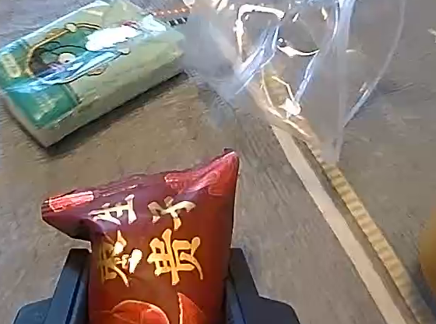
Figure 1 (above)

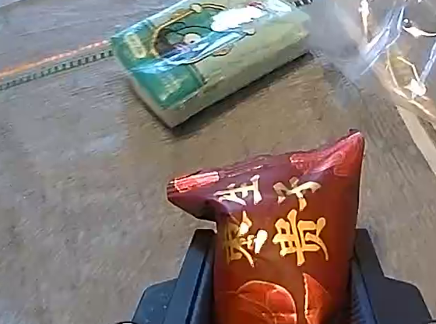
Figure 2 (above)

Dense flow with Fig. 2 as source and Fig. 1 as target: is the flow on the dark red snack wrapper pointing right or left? left
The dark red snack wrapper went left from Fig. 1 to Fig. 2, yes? no
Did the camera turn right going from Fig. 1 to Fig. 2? no
